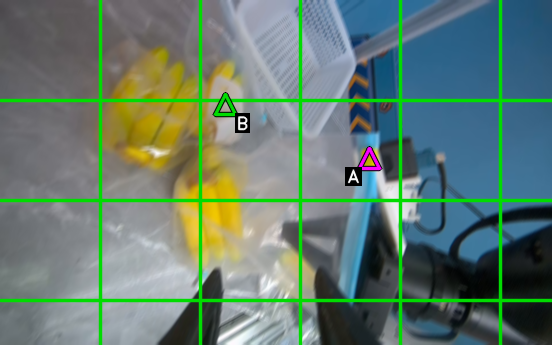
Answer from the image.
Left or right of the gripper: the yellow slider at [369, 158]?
Right

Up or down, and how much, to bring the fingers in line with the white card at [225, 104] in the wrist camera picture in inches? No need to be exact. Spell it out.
Two inches up

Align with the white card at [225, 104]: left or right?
Left

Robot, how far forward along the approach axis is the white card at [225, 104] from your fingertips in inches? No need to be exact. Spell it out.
Eight inches

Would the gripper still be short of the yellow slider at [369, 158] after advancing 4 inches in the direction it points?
No

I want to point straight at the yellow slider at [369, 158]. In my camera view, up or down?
Up

